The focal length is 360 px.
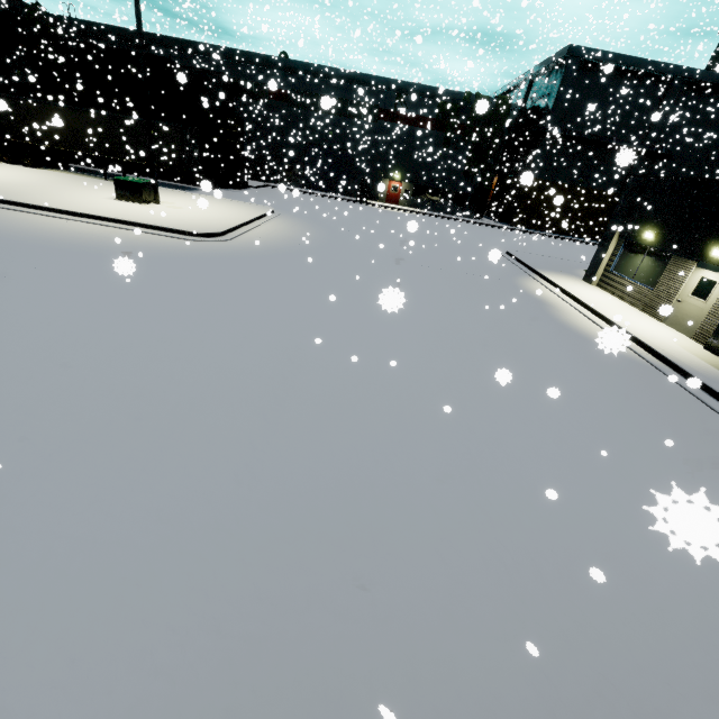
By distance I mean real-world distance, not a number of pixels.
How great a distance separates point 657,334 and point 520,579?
12364mm

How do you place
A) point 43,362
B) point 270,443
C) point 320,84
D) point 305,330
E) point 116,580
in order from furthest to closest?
1. point 320,84
2. point 305,330
3. point 43,362
4. point 270,443
5. point 116,580

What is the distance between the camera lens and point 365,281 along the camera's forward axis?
13258 millimetres

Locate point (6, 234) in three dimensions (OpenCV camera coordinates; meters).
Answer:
(-11.29, -4.00, 11.48)

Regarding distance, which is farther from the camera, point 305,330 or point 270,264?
point 270,264

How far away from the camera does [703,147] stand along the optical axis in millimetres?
36156

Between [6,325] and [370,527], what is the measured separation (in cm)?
783

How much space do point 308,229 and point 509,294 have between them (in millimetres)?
11599

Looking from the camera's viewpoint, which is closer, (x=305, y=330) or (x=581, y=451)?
(x=581, y=451)

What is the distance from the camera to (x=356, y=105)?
3575cm

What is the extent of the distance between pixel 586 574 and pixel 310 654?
129 inches

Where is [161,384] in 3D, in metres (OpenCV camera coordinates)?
(-3.34, 0.43, 6.05)

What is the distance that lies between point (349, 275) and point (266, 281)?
3401mm

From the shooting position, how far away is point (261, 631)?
3205 millimetres

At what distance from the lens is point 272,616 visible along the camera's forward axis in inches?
131

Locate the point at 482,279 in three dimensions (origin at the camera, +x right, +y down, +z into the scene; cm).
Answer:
(567, -370, 1656)

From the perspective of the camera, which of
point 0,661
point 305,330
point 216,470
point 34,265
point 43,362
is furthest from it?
point 34,265

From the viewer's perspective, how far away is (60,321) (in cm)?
730

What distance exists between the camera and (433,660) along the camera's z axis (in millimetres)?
3219

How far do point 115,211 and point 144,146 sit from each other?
13082mm

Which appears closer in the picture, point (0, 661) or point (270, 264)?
point (0, 661)

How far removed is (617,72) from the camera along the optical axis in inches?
1328

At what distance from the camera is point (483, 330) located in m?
10.7
